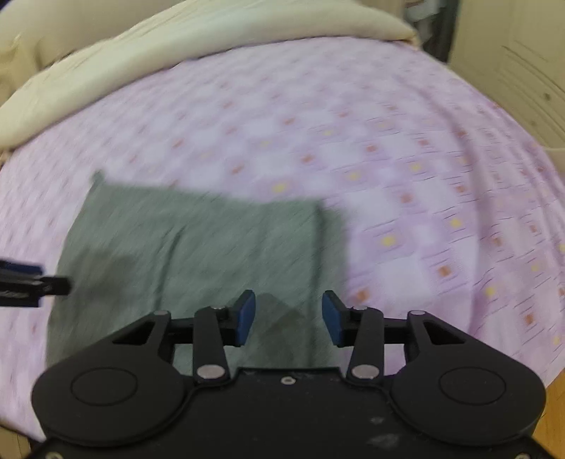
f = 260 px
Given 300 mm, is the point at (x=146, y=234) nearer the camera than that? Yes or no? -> Yes
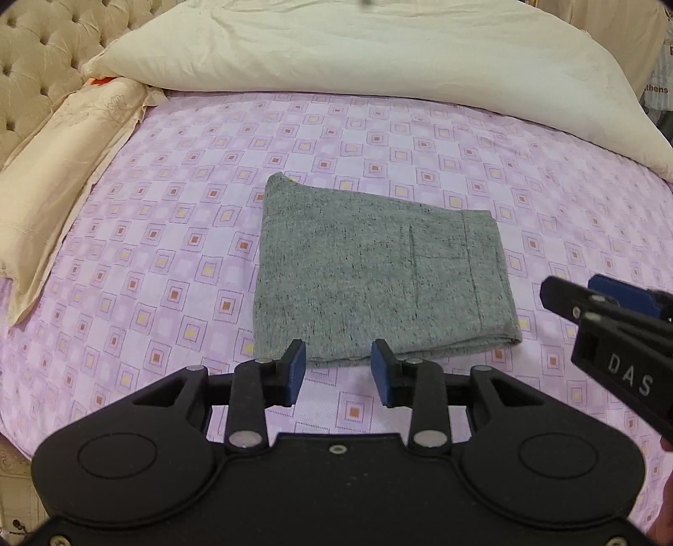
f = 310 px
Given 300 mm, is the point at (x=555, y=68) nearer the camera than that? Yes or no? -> No
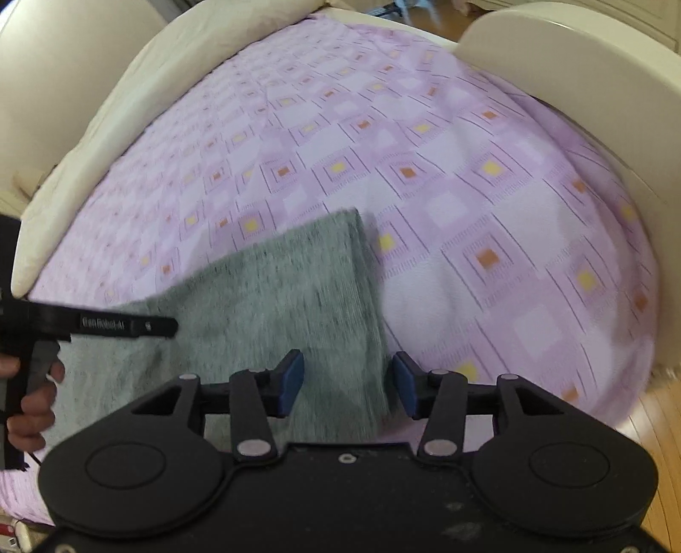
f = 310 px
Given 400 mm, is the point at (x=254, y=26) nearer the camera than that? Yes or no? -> No
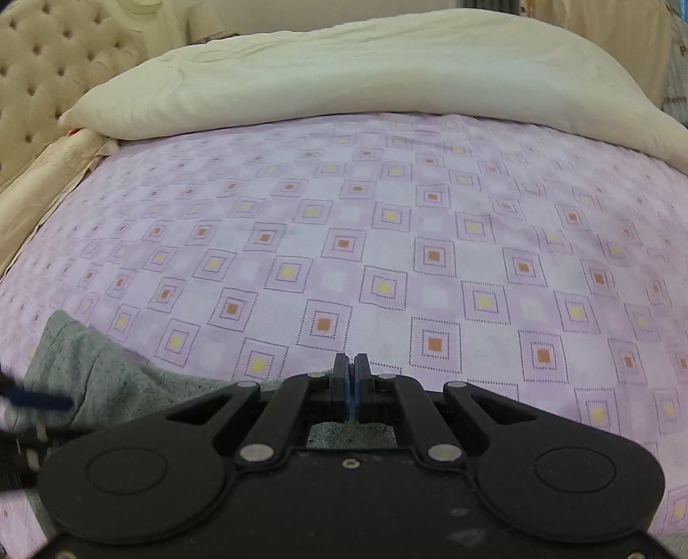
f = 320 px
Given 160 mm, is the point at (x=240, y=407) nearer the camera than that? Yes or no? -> Yes
